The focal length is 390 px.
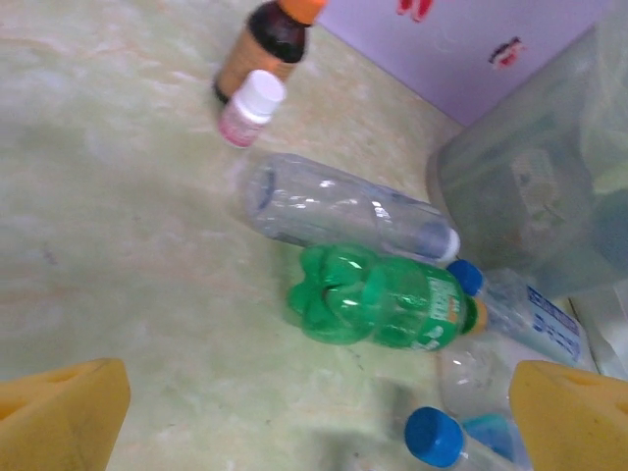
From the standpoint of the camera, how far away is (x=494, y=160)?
36.4cm

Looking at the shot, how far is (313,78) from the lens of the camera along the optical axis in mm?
377

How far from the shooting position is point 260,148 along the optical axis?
0.29 m

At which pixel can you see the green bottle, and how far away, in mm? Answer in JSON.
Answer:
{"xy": [383, 299], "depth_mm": 214}

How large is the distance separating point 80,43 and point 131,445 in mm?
230

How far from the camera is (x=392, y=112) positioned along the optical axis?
17.58 inches

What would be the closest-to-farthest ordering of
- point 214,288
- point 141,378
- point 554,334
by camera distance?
point 141,378, point 214,288, point 554,334

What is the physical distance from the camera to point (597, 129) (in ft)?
0.92

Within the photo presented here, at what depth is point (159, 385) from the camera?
0.593ft

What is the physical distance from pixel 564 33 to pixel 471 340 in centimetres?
43.7

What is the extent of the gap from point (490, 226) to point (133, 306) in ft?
1.02

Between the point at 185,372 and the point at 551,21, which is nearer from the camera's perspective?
the point at 185,372

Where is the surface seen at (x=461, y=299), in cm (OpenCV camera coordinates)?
(9.7, 4.3, 25.4)

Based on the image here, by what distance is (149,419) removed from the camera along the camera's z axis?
0.17 m

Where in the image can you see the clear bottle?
[343, 211]

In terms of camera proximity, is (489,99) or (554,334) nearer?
(554,334)

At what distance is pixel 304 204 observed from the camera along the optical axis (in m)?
0.22

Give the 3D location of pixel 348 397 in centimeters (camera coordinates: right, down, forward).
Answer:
(2.2, 10.2, 24.1)

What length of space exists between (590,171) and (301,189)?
0.741 feet
